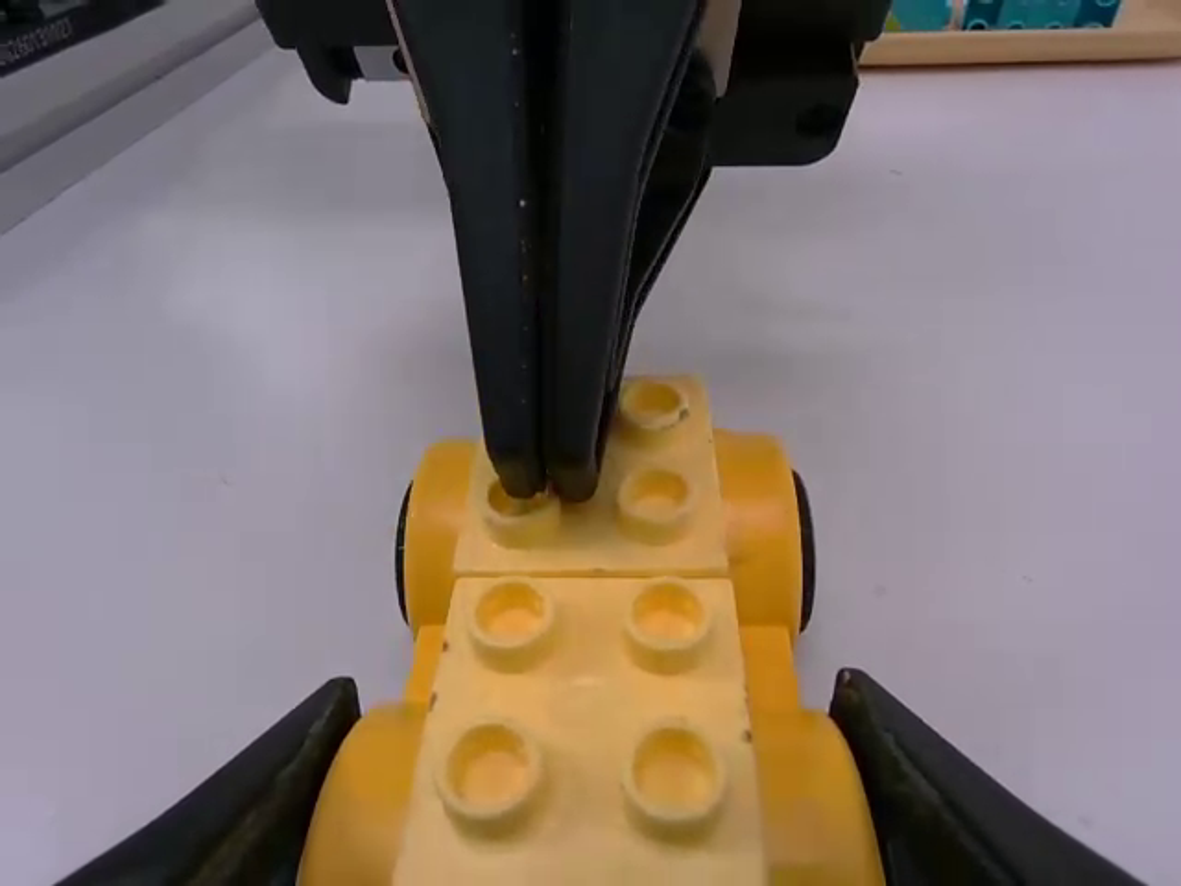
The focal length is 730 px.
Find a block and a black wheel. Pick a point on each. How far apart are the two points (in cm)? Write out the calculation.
Block: pixel (587, 755), depth ~ 6.5 cm
Black wheel: pixel (801, 493), depth ~ 10.6 cm
Gap across the image ~ 3.8 cm
Depth gap = 10.6 - 6.5 = 4.1 cm
Distance = sqrt(gap across the image**2 + depth gap**2) = sqrt(3.8**2 + 4.1**2) = 5.6 cm
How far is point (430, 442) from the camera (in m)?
0.162
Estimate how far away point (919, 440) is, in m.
0.154
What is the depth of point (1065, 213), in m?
0.225
